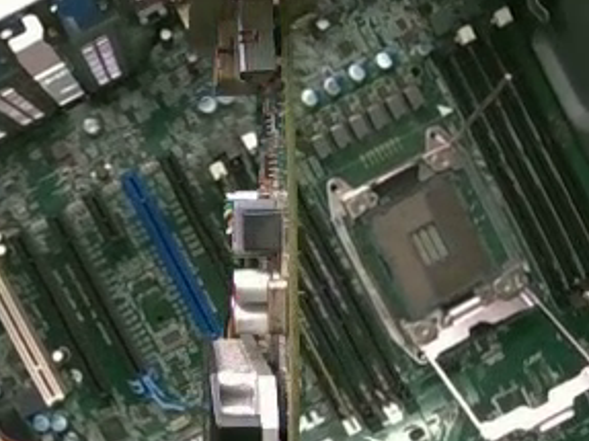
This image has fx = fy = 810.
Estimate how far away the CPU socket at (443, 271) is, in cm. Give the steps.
True size ≈ 13.7 cm
Edges: (385, 175), (539, 427)
Size in the image = sqrt((539 - 385)^2 + (427 - 175)^2) = 295 px
Depth = focal length * true size / size in the image = 810 * 13.7 / 295 = 37.6 cm
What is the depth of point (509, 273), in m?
0.402
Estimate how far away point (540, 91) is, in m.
0.403
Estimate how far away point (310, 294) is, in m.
0.401
